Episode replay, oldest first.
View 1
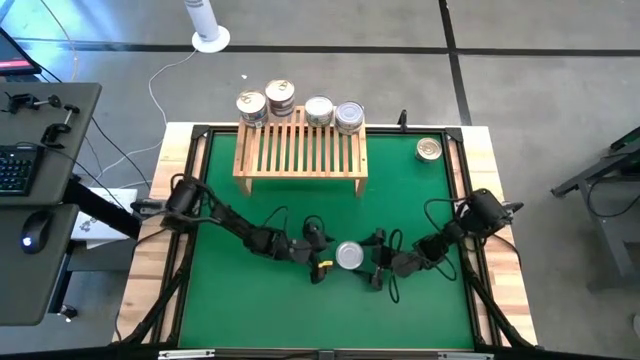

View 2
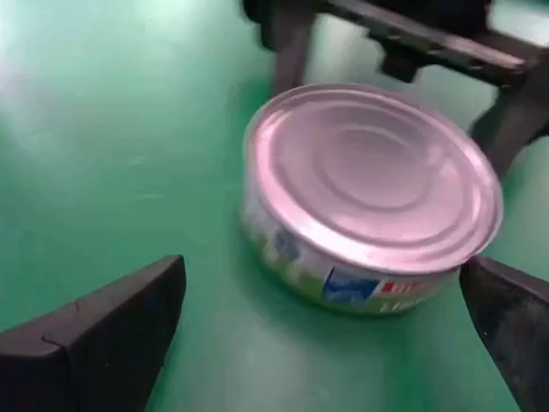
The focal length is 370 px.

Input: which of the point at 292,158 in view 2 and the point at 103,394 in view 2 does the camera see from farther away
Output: The point at 292,158 in view 2.
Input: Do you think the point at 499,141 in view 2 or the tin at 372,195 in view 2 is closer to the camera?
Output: The tin at 372,195 in view 2.
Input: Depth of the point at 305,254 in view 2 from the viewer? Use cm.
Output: Approx. 10.1cm.
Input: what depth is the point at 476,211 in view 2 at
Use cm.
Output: Approx. 10.8cm.
